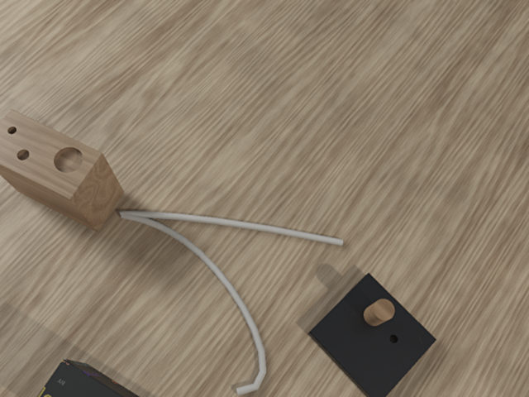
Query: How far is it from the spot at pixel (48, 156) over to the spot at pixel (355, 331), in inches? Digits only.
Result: 11
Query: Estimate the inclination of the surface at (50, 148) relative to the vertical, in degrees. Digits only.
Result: 90
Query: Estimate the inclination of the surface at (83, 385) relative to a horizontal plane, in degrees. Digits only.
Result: 0
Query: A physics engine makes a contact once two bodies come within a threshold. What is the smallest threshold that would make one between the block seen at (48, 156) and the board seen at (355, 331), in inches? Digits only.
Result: 8
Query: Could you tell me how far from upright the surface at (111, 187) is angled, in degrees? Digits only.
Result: 0
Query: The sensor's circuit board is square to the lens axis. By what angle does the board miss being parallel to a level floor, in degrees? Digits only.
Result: 22
